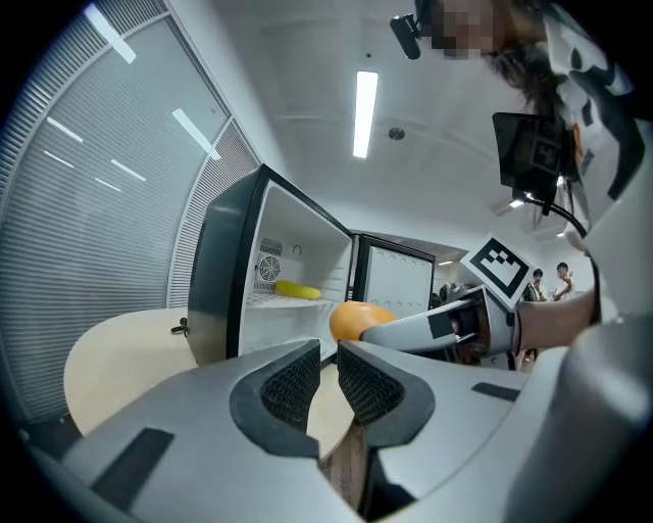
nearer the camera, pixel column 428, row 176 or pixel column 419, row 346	Pixel column 419, row 346.
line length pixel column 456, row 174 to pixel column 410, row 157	1.08 metres.
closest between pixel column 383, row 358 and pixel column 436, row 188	Pixel column 383, row 358.
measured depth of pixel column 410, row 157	2.42 metres.
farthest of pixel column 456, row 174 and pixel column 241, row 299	Pixel column 456, row 174.
